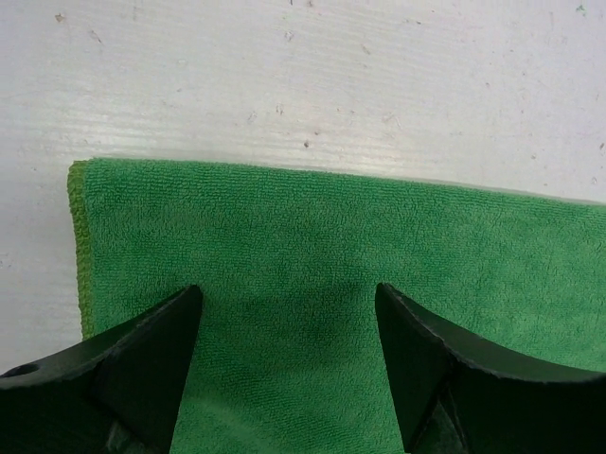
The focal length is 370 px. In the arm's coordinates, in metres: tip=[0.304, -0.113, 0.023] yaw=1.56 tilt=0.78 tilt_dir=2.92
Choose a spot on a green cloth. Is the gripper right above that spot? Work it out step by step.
Green cloth: at (287, 250)
Where the gripper would land: (284, 284)
Offset right in the picture ~ 0.001 m
Offset up in the picture ~ 0.015 m
Picture right, in the arm's axes = (cos(yaw), sin(yaw)) = (cos(1.56), sin(1.56)) = (0.011, 1.000)
Picture up, in the arm's axes = (-sin(yaw), cos(yaw)) = (-1.000, 0.011)
Move = offset right * picture right + offset up * picture up = 0.001 * (0.011, 1.000) + 0.015 * (-1.000, 0.011) = (-0.015, 0.001) m
New position = tip + move = (0.304, -0.113) + (-0.015, 0.001) = (0.289, -0.112) m
Length of the move = sqrt((-0.015)**2 + 0.001**2) = 0.015 m
Lined up (within 0.02 m)? 0.015 < 0.02, so yes
